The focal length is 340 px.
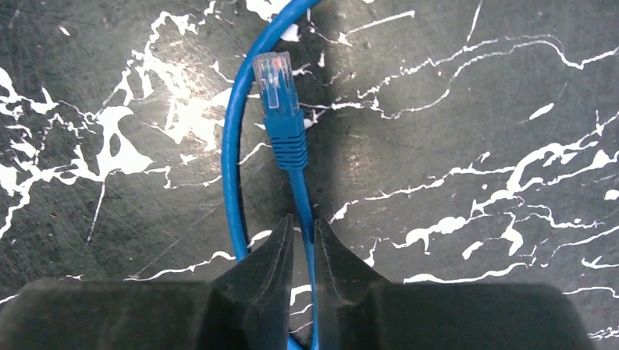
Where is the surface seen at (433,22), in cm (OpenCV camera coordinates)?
(4.6, -5.6, 12.5)

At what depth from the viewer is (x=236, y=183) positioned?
14.2 centimetres

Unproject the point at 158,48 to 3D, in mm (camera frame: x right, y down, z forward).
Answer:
(-55, -46, 123)

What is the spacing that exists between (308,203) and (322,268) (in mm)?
57

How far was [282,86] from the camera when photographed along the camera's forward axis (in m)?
0.111

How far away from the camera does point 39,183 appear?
139 mm

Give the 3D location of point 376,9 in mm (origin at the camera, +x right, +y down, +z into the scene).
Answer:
(24, -60, 122)

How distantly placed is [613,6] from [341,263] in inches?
5.53

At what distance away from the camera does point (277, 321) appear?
0.080m

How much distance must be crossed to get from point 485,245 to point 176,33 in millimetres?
164

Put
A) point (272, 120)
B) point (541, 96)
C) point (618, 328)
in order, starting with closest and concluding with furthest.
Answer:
1. point (272, 120)
2. point (541, 96)
3. point (618, 328)

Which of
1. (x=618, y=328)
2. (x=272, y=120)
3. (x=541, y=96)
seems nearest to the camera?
(x=272, y=120)

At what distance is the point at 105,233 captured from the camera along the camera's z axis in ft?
0.491

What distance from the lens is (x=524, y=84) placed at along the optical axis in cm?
13.5

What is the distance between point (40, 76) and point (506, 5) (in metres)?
0.174

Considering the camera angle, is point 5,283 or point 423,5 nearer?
point 423,5

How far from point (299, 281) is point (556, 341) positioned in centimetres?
14.3

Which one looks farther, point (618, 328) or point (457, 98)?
point (618, 328)

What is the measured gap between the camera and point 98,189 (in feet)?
0.465

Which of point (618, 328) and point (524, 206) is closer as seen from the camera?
point (524, 206)

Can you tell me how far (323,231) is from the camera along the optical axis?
0.401ft

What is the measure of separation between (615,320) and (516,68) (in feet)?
0.530

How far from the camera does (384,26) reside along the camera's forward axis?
0.124 m
